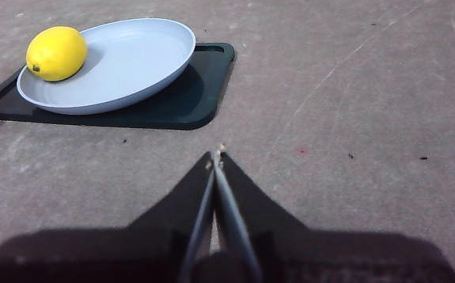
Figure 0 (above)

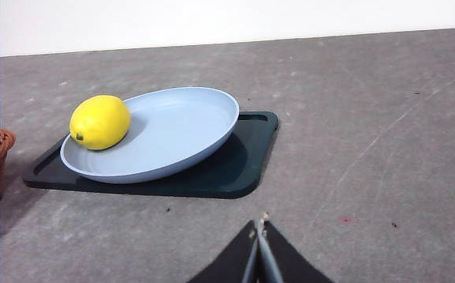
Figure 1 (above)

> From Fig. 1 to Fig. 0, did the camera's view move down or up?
down
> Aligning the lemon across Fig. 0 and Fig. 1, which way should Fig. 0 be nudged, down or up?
down
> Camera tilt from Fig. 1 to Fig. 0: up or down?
down
